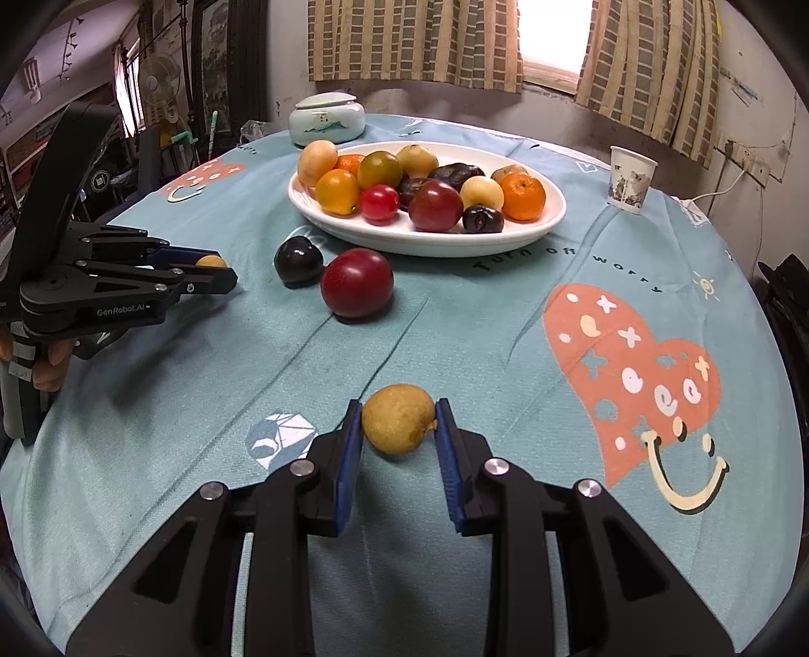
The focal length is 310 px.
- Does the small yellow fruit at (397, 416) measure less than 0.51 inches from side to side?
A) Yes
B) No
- B) No
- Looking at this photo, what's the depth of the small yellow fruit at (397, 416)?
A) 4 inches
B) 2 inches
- A) 4 inches
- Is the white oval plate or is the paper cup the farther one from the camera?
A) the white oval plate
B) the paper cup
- B) the paper cup
